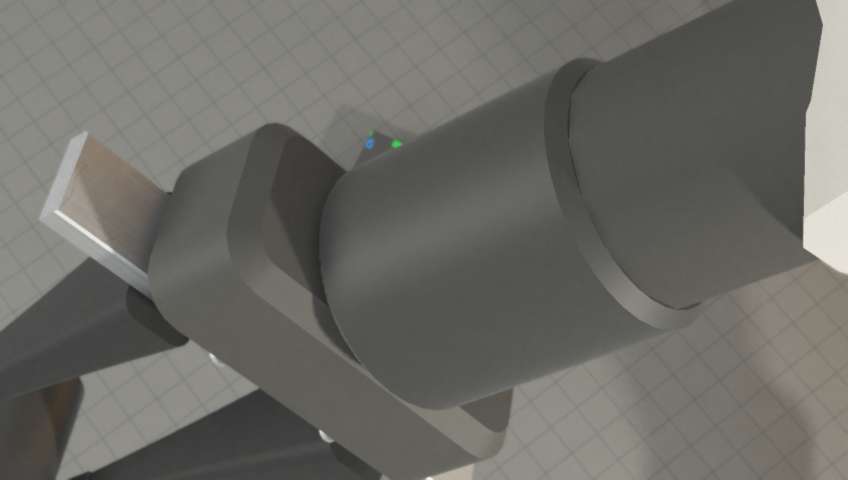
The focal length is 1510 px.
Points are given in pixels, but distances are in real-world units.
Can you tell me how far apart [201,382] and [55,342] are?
0.451 metres

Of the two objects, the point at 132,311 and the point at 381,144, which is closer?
the point at 132,311

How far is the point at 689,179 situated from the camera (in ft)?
0.837

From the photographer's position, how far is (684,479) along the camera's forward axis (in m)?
0.767

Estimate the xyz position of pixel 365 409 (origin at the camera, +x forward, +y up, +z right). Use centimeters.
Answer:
(32.2, -3.6, -1.2)

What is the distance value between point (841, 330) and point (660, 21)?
19.9cm

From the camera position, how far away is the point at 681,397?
2.560 feet

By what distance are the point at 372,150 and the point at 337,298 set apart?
50.1 cm

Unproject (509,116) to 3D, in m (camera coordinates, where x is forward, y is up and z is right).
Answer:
(0.280, 0.023, 0.016)

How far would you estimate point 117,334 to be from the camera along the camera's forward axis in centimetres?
32.4

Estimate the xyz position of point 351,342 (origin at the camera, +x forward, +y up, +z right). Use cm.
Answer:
(29.9, -2.0, -1.4)

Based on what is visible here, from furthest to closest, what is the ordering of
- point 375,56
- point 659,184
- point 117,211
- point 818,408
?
point 375,56 > point 818,408 > point 117,211 > point 659,184

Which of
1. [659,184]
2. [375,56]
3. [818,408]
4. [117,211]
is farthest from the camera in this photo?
[375,56]

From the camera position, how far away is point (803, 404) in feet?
2.555

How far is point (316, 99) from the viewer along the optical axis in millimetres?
834

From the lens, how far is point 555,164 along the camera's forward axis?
0.267 meters

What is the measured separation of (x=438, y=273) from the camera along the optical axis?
283 mm

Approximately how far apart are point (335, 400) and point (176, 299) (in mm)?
42

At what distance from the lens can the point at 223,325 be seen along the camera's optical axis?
0.305m

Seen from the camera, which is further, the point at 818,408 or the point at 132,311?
the point at 818,408

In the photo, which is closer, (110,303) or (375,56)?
(110,303)

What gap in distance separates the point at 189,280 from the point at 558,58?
1.851 ft

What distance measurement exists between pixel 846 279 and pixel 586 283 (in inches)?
22.25
